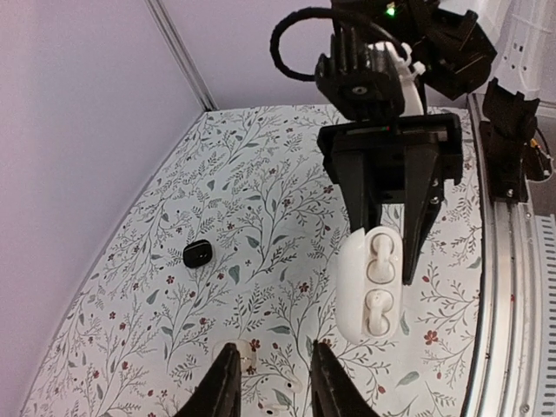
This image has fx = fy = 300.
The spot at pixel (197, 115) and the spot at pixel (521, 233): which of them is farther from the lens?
spot at pixel (197, 115)
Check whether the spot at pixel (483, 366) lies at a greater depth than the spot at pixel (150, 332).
No
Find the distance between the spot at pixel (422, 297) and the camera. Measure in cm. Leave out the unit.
33.6
